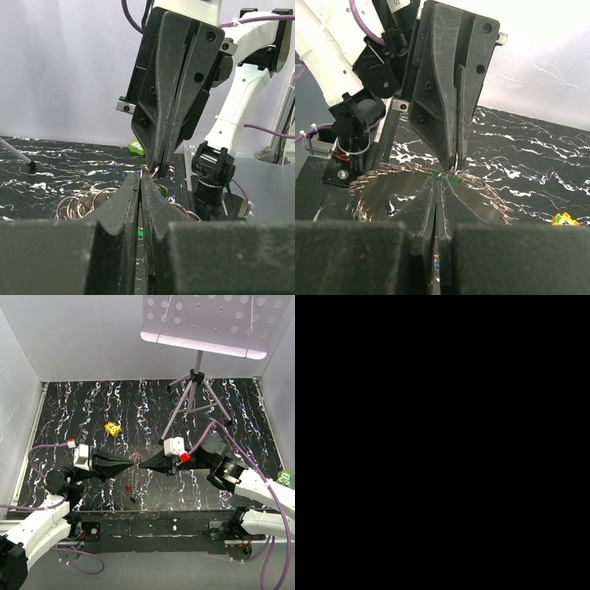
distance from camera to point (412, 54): 205 mm
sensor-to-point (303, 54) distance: 363 mm
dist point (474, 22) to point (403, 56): 137 mm
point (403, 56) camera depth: 298 mm
